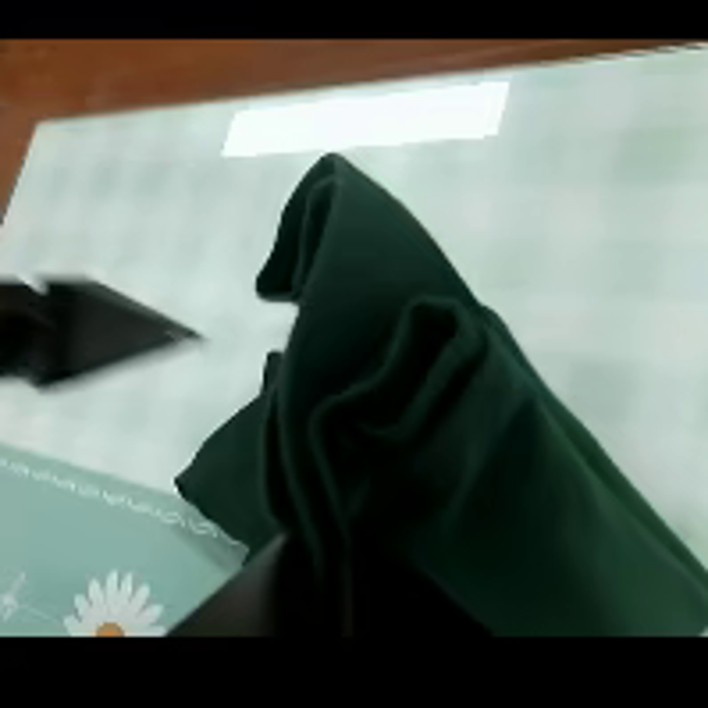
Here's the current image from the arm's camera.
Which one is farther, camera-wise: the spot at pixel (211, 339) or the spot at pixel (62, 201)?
spot at pixel (62, 201)

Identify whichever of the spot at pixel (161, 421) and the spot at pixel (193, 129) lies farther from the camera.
spot at pixel (193, 129)

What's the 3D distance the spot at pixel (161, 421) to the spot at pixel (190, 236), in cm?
17.4

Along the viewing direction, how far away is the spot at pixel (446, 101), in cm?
63.4

